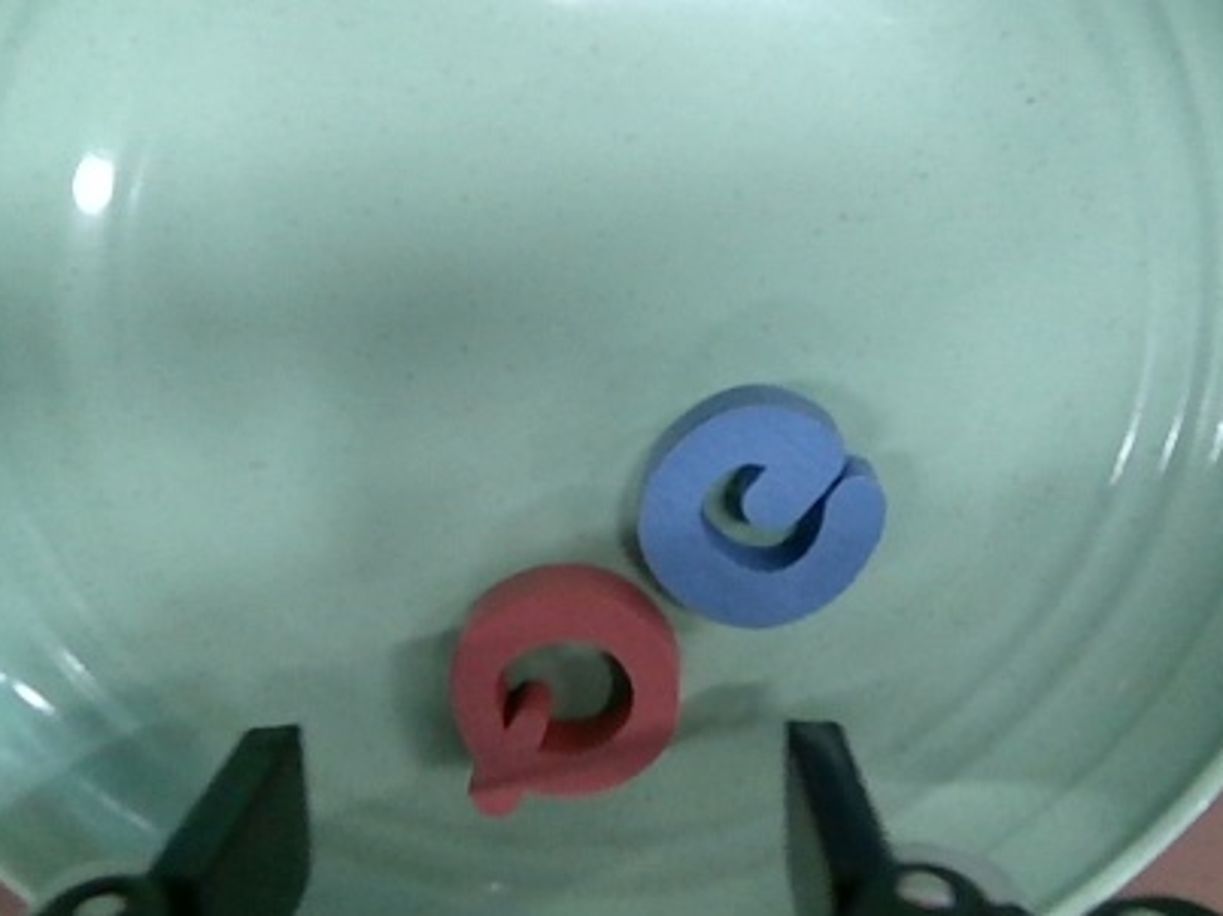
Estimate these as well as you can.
[request] Ignoring horizontal offset, is the pink letter located at x=569, y=690 down or up from the blue letter located at x=760, y=505 in the frame?
[reply] down
[request] When the blue letter located at x=760, y=505 is moved to the pink letter located at x=569, y=690, does it go right or left in the photo?
[reply] left
[request] Considering only width, is the blue letter located at x=760, y=505 too wide to pass between fingers opened to 0.063 metres?
[reply] no
